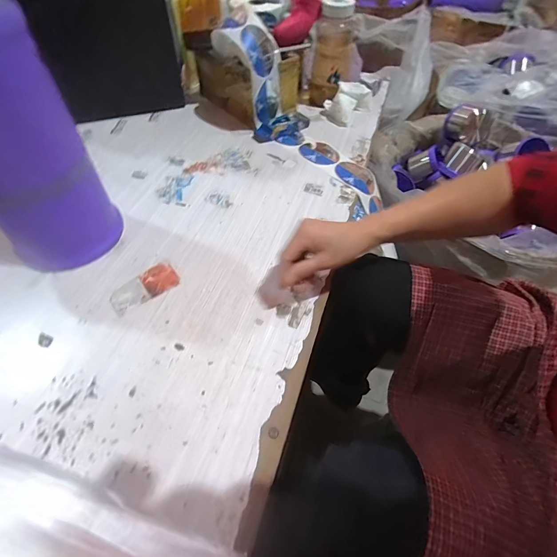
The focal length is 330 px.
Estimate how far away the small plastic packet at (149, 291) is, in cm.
49.0
